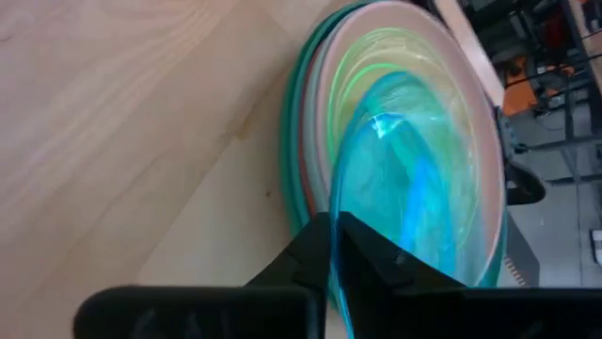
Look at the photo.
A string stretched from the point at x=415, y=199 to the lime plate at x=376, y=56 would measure 9.8 centimeters.
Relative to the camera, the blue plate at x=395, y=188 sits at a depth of 20.0 centimeters.
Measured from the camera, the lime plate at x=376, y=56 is 19.1 centimeters away.
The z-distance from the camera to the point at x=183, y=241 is 15.2 centimeters.
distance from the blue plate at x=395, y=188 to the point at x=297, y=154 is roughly 8.5 centimeters
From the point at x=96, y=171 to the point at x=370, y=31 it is 16.3 centimeters.
